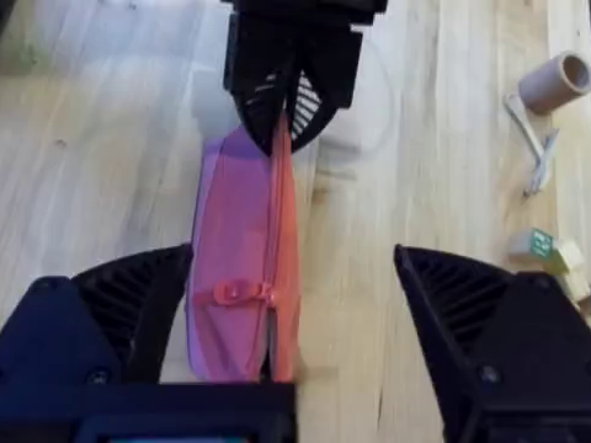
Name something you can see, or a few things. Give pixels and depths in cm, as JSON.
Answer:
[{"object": "bag", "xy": [241, 234], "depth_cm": 33.0}, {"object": "tape roll", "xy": [555, 79], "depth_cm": 54.0}]

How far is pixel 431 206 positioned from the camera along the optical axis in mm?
487

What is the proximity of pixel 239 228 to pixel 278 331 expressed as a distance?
8.0 centimetres

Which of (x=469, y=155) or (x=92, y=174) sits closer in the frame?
(x=92, y=174)

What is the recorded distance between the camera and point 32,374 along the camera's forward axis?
0.111 metres

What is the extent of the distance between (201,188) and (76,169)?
3.96 inches

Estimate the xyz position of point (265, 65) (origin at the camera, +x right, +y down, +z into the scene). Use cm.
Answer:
(-2.0, -10.4, 29.9)

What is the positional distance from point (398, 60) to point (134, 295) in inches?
18.21

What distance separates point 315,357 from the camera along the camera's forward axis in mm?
400

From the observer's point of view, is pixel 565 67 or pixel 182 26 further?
pixel 565 67

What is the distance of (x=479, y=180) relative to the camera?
52.1 centimetres

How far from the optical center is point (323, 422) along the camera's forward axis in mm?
389

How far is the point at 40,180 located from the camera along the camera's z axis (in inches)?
13.87

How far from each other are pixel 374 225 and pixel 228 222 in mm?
173

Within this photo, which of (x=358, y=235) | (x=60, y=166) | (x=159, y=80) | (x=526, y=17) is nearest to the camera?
(x=60, y=166)

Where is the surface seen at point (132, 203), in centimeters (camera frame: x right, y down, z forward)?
(-13.6, -1.5, 37.4)

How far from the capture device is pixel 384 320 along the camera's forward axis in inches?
17.05

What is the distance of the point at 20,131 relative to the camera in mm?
356
